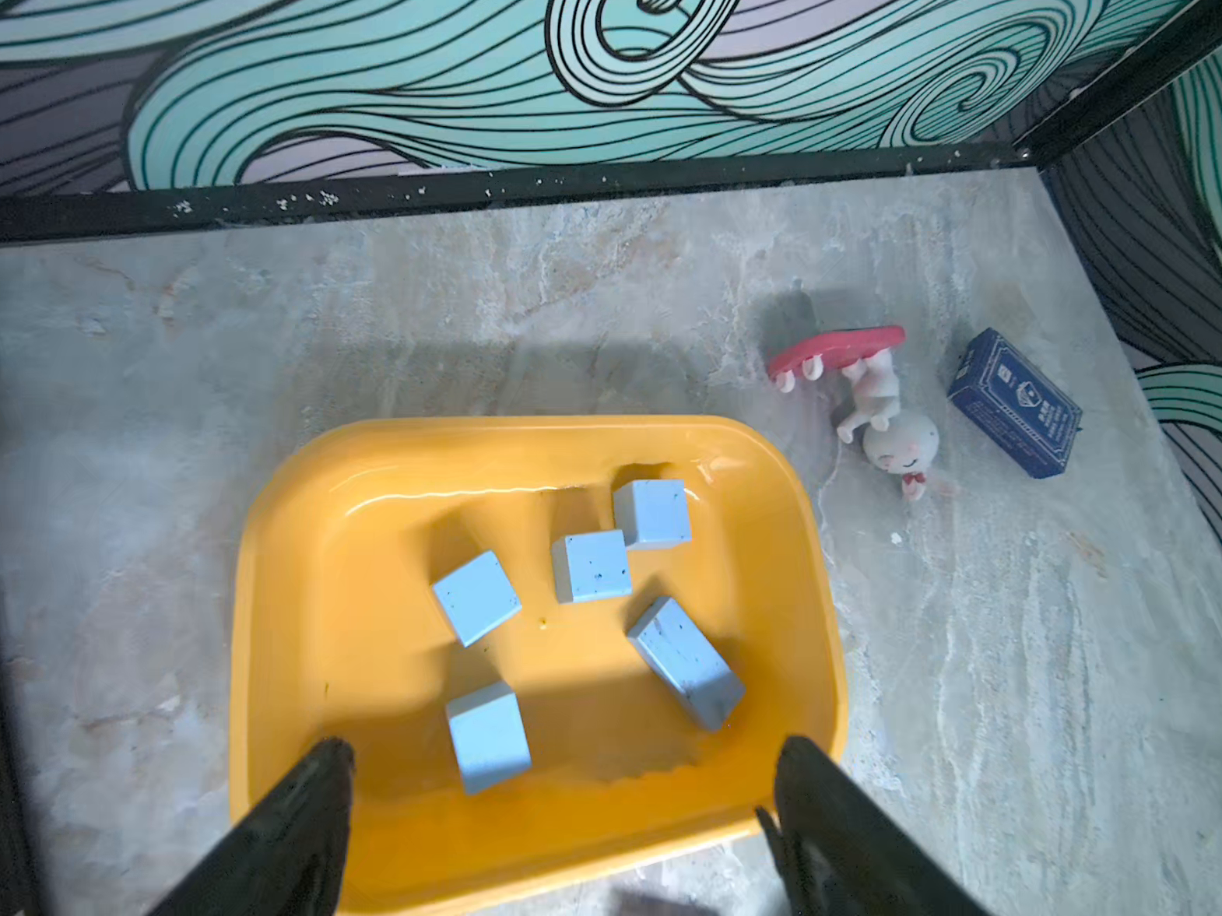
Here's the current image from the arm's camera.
How broad is the cube located at x=668, y=638? (in cm)
=> 3.0 cm.
How long is the cube located at x=668, y=638 from one end to the other? (in cm)
=> 6.5 cm.
Depth to the cube located at x=668, y=638, please. (in cm)
=> 26.8 cm.
